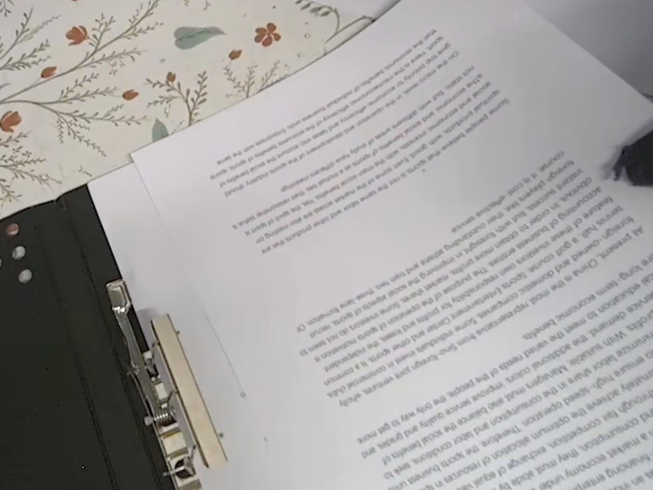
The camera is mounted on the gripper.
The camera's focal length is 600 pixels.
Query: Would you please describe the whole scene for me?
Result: Printed white pages lie across a dark folder or clipboard, with the text appearing upside down from this viewpoint. A pale surface with a floral and leafy pattern shows at the upper left, and a small dark object is partly visible at the right edge.
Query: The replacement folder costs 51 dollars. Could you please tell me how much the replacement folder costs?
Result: 51 dollars.
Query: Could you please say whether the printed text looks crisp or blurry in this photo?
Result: Rather blurry.
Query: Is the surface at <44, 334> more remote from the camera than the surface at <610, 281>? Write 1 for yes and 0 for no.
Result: 0
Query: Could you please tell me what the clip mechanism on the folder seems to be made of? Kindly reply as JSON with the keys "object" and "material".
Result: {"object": "clip mechanism", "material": "metal"}
